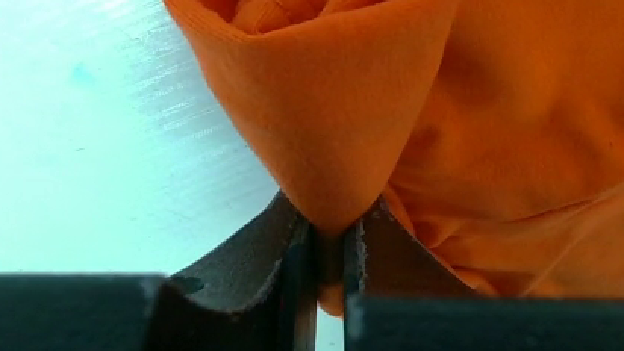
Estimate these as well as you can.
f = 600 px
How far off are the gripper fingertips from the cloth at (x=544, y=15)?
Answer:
0.062 m
